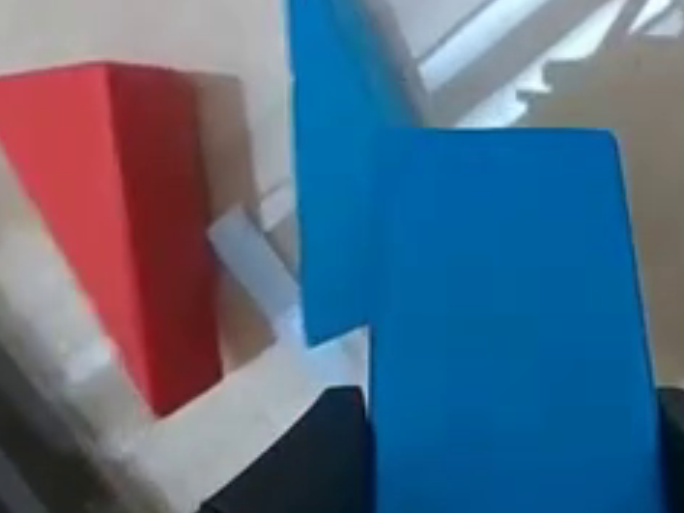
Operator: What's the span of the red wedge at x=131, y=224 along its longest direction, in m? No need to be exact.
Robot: I'd say 0.06 m.
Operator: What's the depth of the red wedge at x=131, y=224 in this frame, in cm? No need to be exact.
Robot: Estimated at 16 cm.
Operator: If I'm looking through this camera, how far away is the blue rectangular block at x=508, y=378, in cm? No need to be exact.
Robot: 9 cm from the camera.
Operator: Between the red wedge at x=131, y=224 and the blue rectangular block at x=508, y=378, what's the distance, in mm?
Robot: roughly 87 mm
